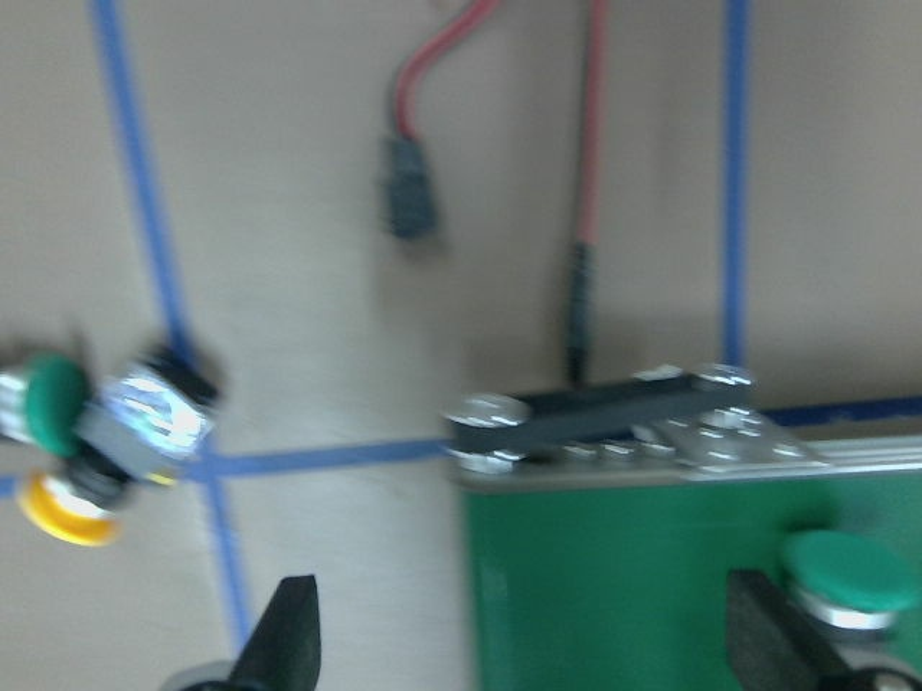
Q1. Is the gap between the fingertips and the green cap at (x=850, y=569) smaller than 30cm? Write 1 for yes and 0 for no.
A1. 1

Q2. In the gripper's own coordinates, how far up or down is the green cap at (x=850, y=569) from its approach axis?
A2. 3.0cm down

